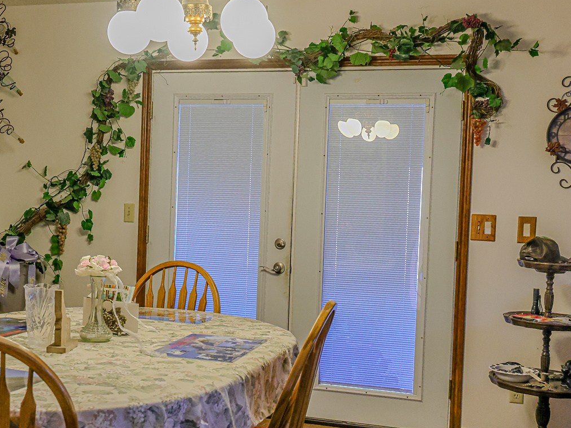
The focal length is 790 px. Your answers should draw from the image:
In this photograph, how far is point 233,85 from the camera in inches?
165

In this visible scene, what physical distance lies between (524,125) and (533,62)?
300 mm

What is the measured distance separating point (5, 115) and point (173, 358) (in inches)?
107

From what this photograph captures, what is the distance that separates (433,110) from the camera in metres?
3.99

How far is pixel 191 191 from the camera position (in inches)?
167

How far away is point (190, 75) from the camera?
13.9ft

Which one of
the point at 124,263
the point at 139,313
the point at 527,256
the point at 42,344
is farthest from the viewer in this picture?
the point at 124,263

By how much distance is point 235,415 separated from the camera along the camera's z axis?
6.74 feet

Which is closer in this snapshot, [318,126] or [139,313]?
[139,313]

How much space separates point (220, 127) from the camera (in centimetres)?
421

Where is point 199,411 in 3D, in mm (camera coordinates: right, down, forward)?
(-211, 482, 1906)

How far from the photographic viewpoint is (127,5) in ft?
8.46

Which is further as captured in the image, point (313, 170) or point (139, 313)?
point (313, 170)

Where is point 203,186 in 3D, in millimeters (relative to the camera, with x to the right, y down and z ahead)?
(-442, -148, 4234)

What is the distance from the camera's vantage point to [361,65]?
4027mm

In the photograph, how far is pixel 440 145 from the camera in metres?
3.99

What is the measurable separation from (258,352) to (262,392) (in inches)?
5.7

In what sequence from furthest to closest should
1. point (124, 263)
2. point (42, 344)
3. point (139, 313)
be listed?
point (124, 263)
point (139, 313)
point (42, 344)

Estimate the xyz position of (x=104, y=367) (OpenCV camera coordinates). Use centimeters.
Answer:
(-49, 42, 211)

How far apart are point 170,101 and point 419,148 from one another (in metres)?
1.33

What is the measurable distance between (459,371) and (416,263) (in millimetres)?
559

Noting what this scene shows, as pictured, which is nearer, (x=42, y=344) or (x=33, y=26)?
(x=42, y=344)

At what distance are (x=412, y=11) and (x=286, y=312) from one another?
1.64m
